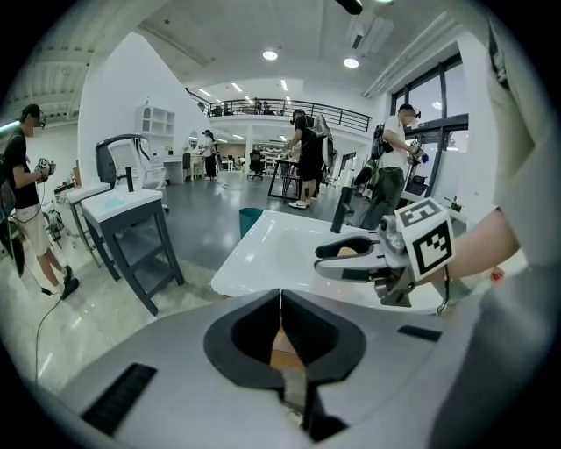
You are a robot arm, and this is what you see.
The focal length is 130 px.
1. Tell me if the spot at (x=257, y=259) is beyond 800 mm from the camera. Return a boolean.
false
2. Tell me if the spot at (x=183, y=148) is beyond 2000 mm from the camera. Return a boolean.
true
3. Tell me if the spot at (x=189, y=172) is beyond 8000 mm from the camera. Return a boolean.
false
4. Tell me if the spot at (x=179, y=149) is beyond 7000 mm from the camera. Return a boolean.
false
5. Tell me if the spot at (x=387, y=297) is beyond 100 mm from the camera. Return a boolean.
true
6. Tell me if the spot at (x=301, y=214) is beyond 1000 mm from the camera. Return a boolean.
true
